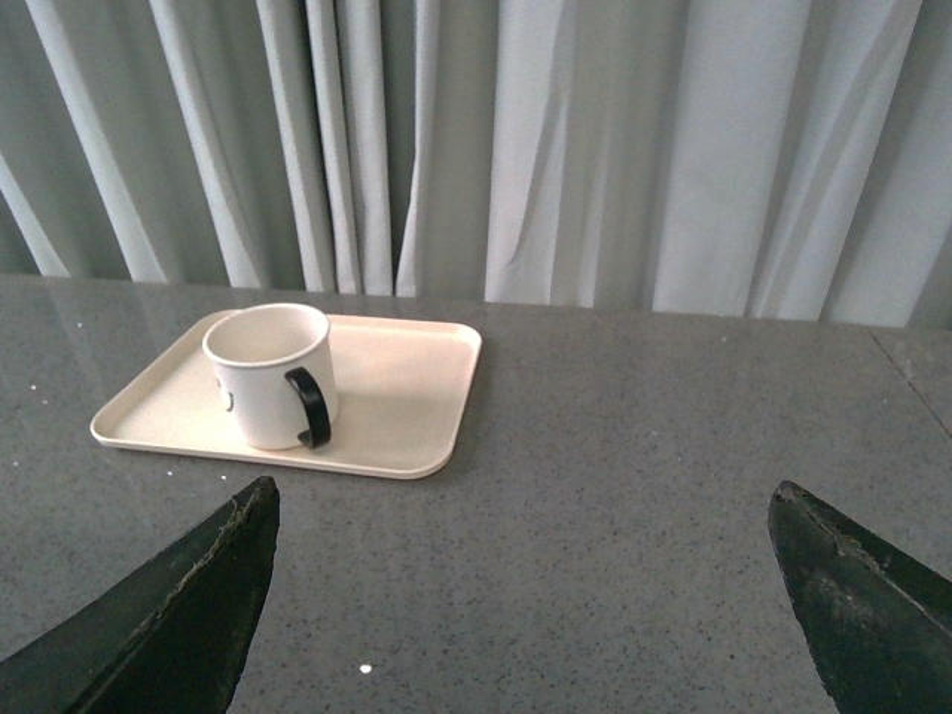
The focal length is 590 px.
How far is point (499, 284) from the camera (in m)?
0.684
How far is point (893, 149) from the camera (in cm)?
54.0
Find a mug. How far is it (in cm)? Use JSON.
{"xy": [272, 394], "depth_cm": 43.9}
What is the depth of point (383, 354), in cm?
60.1
